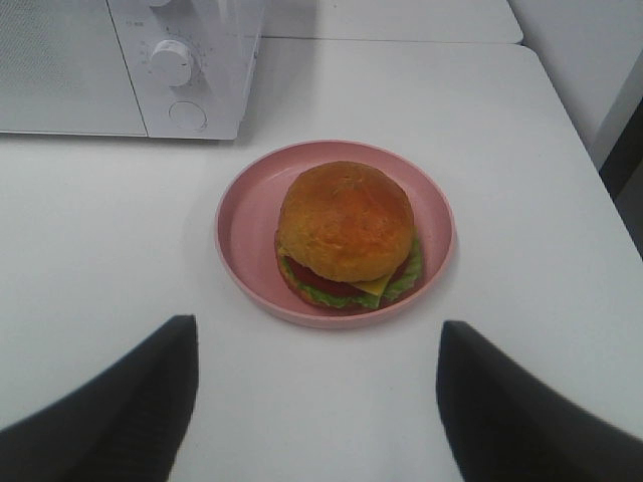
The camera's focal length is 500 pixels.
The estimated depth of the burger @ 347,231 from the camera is 343 mm.
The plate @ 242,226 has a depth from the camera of 446 mm.
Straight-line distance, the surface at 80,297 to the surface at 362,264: 230 mm.
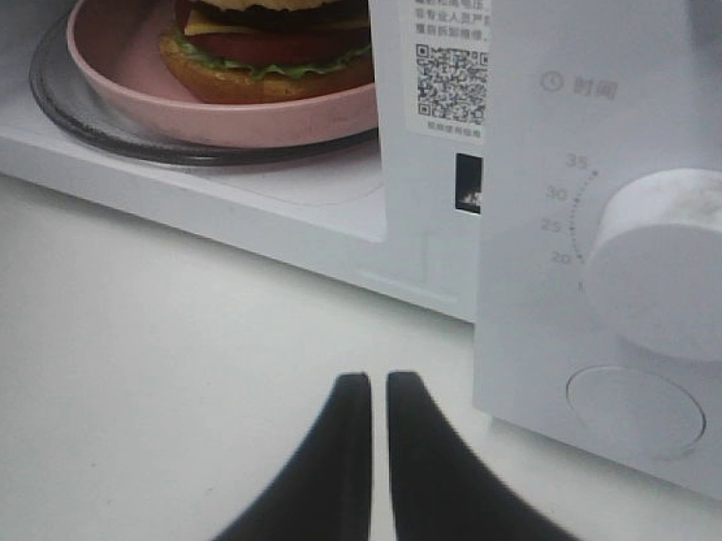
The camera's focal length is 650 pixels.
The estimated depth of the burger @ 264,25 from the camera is 271 mm.
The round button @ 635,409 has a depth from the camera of 178 mm.
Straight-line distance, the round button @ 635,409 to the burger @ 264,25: 203 mm.
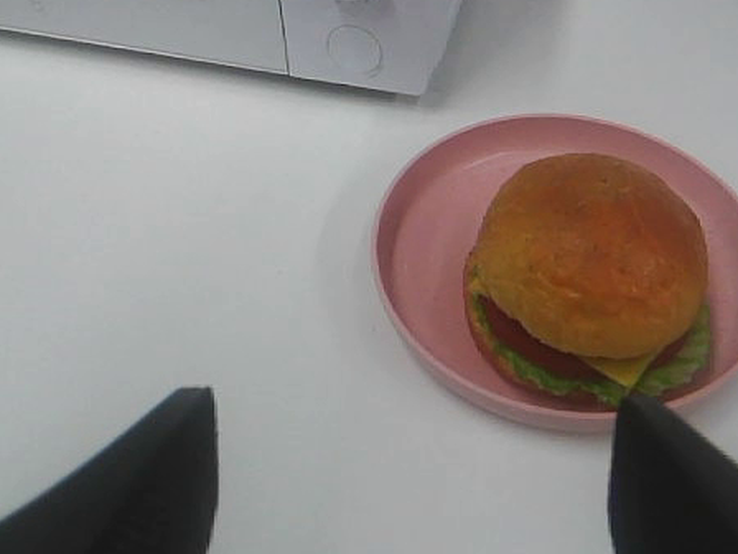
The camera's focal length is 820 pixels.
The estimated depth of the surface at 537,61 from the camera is 560 mm.
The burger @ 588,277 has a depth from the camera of 334 mm.
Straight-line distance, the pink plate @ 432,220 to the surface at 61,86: 273 mm.
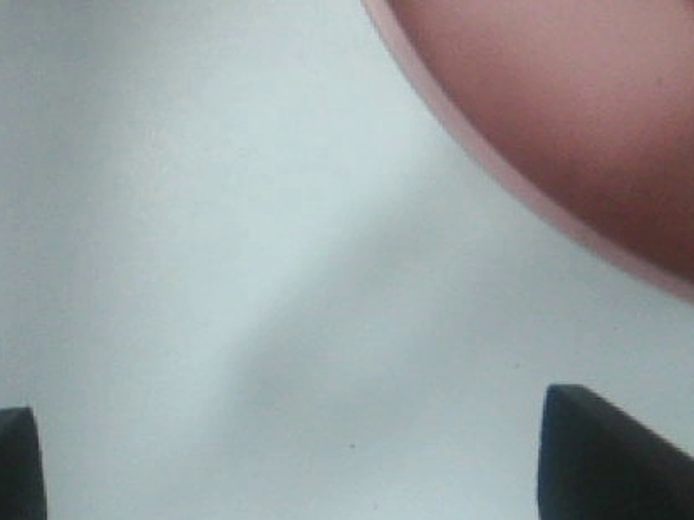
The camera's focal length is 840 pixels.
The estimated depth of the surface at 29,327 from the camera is 217 mm.
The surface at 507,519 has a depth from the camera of 223 mm.
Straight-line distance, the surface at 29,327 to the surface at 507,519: 134 mm.
